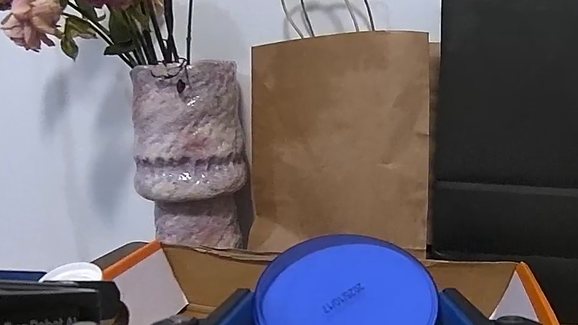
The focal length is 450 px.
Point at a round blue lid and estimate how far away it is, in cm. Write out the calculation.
Location: (345, 312)
Opposite edges: (254, 317), (437, 317)
Span in pixels = 437 - 254 = 183 px
Actual span ≈ 5.7 cm
Depth = focal length * actual span / span in pixels = 450 * 5.7 / 183 = 14.0 cm
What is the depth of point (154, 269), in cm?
37.6
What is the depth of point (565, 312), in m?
0.37
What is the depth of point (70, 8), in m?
0.45
